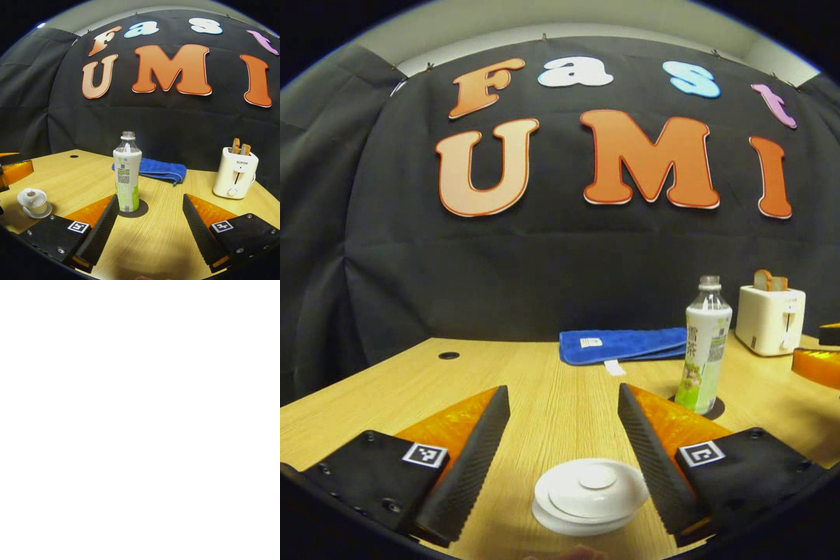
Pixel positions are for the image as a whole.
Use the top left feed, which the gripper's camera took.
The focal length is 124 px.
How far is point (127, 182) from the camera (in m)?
0.25
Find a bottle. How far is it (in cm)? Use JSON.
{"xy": [127, 175], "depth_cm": 24.5}
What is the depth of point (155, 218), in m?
0.25
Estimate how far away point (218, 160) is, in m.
0.51
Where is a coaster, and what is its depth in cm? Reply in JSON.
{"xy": [139, 212], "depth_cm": 27.6}
